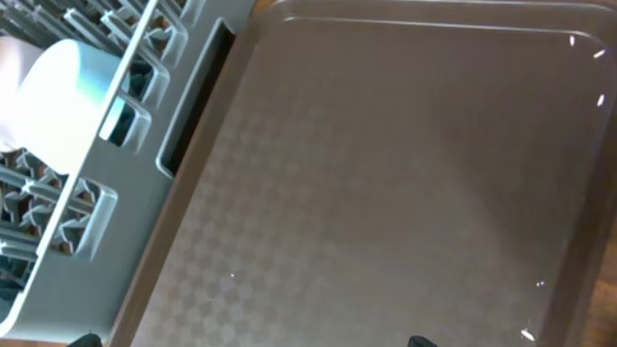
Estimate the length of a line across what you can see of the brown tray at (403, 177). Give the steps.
Actual size ≈ 31.5 cm
Opposite edges: (158, 221), (607, 232)
Size in the image = √((607 - 158)² + (232 - 221)²) = 449 px
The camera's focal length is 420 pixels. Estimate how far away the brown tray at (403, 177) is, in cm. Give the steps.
Depth = focal length · actual size / size in the image = 420 · 31.5 / 449 = 29.5 cm
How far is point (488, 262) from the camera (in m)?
0.259
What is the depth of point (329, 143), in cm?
32.7
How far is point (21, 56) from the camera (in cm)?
39.3
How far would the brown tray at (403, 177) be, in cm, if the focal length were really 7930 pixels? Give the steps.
Depth = focal length · actual size / size in the image = 7930 · 31.5 / 449 = 556.3 cm
